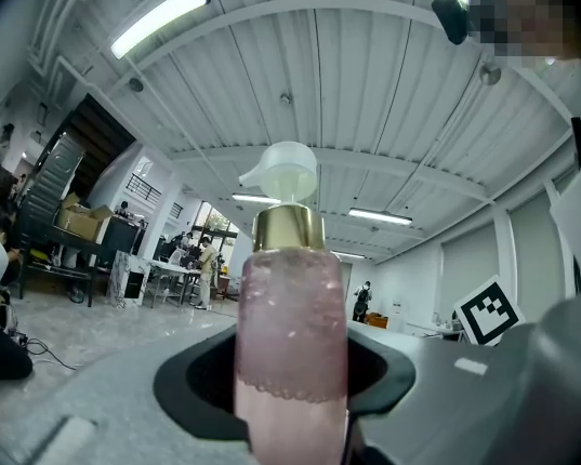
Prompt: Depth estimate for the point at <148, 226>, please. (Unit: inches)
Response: 103.1 in

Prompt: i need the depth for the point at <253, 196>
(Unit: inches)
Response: 130.7 in

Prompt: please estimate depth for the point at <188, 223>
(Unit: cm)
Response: 677.7 cm

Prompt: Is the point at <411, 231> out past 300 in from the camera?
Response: No

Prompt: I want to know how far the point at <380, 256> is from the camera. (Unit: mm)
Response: 5618 mm

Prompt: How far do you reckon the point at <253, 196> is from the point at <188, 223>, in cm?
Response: 522.3 cm

